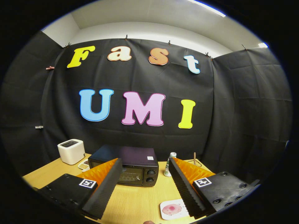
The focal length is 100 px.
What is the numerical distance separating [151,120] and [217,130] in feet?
2.399

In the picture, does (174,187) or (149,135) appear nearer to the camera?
(174,187)

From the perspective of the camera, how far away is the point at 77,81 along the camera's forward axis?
73.9cm

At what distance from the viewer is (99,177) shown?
7.8 cm

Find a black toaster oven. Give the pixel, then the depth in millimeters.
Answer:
(132, 166), 369 millimeters

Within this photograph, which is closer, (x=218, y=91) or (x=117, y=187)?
(x=117, y=187)

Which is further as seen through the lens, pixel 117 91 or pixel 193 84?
pixel 193 84

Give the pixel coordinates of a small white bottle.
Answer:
(168, 171)

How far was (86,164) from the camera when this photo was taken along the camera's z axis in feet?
1.670

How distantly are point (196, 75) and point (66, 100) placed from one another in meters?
1.359

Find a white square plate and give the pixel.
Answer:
(172, 210)

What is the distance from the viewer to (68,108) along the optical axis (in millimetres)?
714

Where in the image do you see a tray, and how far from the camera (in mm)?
(194, 159), 562 mm

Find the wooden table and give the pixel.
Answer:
[138, 199]

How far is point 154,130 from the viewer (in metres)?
0.856

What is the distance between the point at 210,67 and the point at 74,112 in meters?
1.668

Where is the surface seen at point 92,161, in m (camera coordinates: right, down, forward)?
(-0.260, 0.255, 0.362)

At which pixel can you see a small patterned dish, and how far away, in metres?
(83,165), 0.483 metres

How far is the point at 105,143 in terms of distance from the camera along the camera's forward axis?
2.550 ft

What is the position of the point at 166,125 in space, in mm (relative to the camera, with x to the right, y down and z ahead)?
(152, 129, 880)

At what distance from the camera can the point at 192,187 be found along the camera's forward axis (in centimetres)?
6.0

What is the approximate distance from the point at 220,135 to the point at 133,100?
962 mm

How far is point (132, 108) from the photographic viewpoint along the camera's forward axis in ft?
2.725
